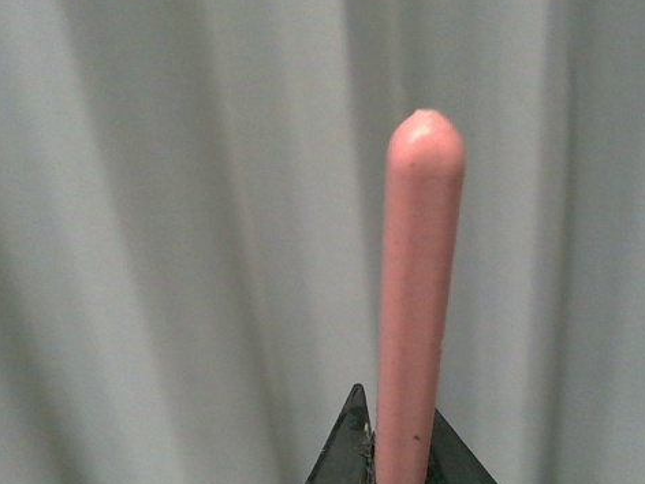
Query: What's the z-distance of the salmon-pink chopstick near (417, 286) from the camera?
[a] 11.0 centimetres
[b] 6.6 centimetres
[c] 18.6 centimetres
[d] 31.2 centimetres
Result: b
Query: Tell me the distance from the viewpoint to the spot at (492, 126).
[a] 20.3 centimetres
[b] 6.1 centimetres
[c] 37.1 centimetres
[d] 11.1 centimetres
Result: c
Query: Let me know the depth of the spot at (122, 160).
[a] 34.2 centimetres
[b] 8.6 centimetres
[c] 4.3 centimetres
[d] 17.2 centimetres
Result: a
Query: In three-dimensional space, how far apart are the spot at (403, 320) and the spot at (156, 3)?
[a] 67.6 centimetres
[b] 33.0 centimetres
[c] 16.1 centimetres
Result: b
Query: I want to know how far the spot at (391, 315) is from the camera.
[a] 1.8 centimetres
[b] 13.1 centimetres
[c] 6.8 centimetres
[d] 3.5 centimetres
Result: c
Query: Camera-wise, the spot at (403, 320) or the spot at (99, 257), which is closer?
[a] the spot at (99, 257)
[b] the spot at (403, 320)
Result: b
Query: What depth does the camera see the spot at (156, 3) at?
[a] 158.6 centimetres
[b] 73.1 centimetres
[c] 15.5 centimetres
[d] 33.7 centimetres
Result: d
Query: What's the camera depth reading for the spot at (101, 86)?
[a] 18.8 centimetres
[b] 33.0 centimetres
Result: b
